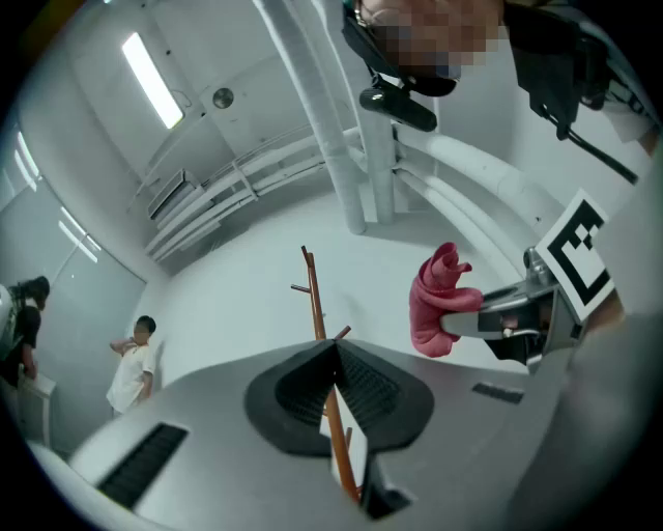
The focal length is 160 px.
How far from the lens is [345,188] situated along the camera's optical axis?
766mm

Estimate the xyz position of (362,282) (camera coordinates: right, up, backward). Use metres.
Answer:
(0.148, -0.089, -0.774)

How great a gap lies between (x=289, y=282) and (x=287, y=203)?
3.368 ft

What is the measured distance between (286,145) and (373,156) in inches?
36.01

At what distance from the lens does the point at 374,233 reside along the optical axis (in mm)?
949

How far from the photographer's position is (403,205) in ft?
3.375

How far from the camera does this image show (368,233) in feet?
3.166

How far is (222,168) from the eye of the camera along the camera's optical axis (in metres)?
1.351

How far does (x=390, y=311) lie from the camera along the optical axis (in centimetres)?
64.8

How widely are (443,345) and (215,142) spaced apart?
7.412 feet

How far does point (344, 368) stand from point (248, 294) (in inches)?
41.23

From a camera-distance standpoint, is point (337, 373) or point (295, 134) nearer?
point (337, 373)

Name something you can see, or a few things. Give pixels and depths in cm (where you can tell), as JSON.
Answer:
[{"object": "person", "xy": [132, 360]}, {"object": "pole", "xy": [314, 307], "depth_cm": 48.7}, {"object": "cloth", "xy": [439, 301], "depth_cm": 15.4}]

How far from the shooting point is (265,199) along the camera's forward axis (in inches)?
73.36

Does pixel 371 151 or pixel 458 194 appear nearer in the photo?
pixel 458 194

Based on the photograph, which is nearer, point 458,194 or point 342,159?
point 458,194

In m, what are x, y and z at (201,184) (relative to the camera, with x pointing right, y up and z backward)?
(-1.511, 0.933, -1.384)

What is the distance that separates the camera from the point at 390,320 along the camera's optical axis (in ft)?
2.045
